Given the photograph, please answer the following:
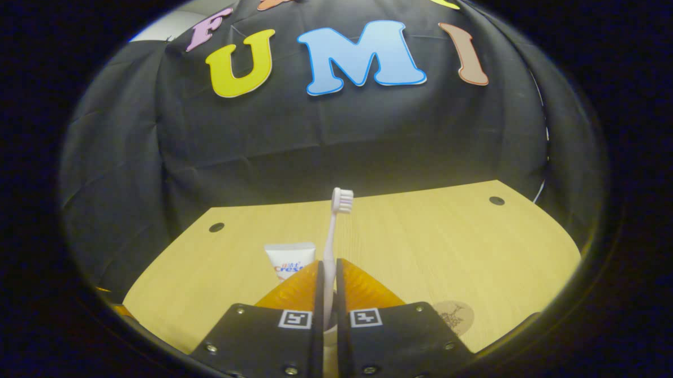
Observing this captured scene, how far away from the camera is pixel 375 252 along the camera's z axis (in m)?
0.315

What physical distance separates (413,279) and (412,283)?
0.034ft

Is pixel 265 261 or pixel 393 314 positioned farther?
pixel 265 261

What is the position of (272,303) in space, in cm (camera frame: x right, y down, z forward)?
(-3.5, 7.3, 7.8)

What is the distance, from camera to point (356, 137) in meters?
0.491

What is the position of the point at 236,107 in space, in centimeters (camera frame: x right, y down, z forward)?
(-32.3, -30.1, 46.7)

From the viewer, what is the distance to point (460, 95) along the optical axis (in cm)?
38.6

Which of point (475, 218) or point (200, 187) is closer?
point (475, 218)

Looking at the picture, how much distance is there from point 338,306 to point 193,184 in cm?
81.8

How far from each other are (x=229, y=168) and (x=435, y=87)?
2.405ft

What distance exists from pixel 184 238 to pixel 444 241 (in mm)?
684

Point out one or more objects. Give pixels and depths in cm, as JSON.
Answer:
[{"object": "toothbrush", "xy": [329, 251], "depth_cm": 14.7}]

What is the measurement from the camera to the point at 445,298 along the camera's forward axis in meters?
0.183

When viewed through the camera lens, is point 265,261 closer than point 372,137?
Yes

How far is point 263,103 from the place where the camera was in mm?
460

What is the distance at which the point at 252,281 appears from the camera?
0.261 meters

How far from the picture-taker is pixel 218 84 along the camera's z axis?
426 millimetres

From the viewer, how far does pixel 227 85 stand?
0.431m
